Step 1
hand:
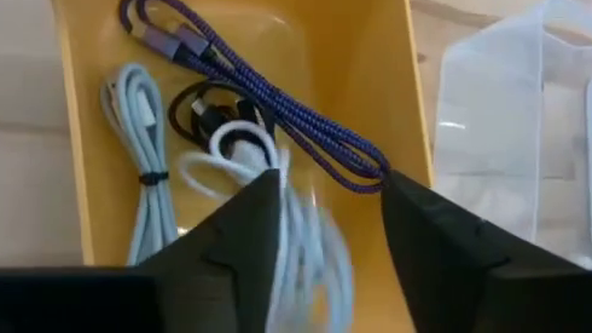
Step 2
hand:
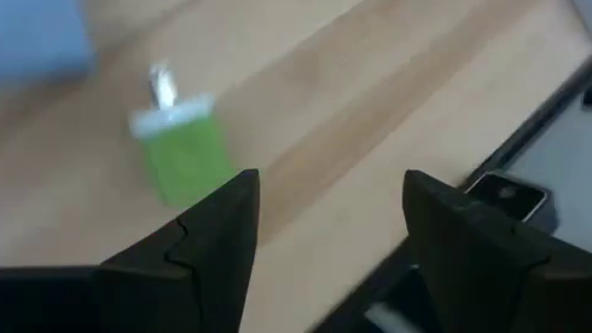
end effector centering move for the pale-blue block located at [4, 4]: left by 111 mm, then up by 47 mm
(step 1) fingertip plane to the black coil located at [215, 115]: 88 mm
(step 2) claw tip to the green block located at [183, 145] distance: 72 mm
